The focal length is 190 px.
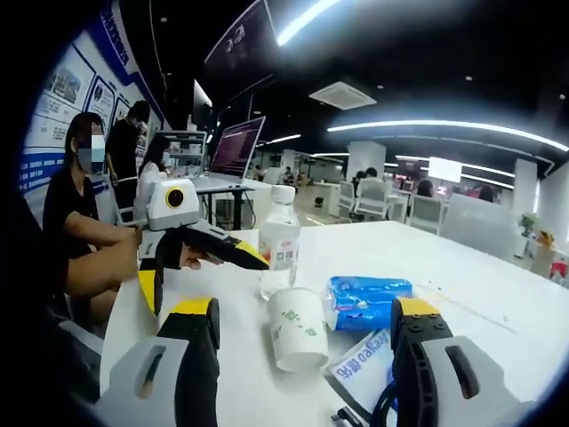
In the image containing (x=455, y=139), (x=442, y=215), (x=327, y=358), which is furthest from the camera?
(x=455, y=139)

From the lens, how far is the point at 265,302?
0.898ft

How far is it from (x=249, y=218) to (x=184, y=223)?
1742mm

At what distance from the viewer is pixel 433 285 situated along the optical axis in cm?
34.3

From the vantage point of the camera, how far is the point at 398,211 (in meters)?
3.244

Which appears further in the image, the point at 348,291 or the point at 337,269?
the point at 337,269

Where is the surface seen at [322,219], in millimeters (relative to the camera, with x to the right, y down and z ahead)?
(381, 46, 3922)

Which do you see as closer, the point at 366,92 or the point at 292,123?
the point at 366,92

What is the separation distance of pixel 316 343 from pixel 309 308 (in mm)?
44

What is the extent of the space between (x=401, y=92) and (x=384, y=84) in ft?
1.203

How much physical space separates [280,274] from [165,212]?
0.584 ft

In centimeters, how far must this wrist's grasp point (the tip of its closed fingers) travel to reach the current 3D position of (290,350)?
7.2

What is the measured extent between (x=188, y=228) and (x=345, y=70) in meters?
3.011

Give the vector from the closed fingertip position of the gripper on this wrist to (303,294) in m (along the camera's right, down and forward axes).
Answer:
(-0.012, 0.032, 0.073)

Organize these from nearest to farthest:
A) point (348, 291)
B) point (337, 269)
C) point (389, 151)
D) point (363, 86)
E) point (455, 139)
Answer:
1. point (348, 291)
2. point (337, 269)
3. point (363, 86)
4. point (455, 139)
5. point (389, 151)

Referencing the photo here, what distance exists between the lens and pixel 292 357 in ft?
0.460

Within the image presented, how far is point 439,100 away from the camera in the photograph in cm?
210.2

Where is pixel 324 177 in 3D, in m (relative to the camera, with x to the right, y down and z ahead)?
(0.597, -1.122, 5.279)

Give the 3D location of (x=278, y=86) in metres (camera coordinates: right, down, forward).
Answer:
(-0.472, -2.440, 2.920)

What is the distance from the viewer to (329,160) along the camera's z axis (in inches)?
204.87

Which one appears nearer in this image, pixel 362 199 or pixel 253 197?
pixel 253 197

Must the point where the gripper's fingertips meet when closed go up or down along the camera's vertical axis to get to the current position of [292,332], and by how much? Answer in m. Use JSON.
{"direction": "down", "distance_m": 0.056}

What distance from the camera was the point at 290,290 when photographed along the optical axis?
0.207m

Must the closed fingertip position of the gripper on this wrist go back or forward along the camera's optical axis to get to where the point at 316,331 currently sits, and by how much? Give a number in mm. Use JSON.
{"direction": "forward", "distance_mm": 34}

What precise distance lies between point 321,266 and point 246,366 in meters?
0.287

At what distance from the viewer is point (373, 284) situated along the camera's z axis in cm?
24.3

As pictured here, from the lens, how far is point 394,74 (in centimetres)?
191.6
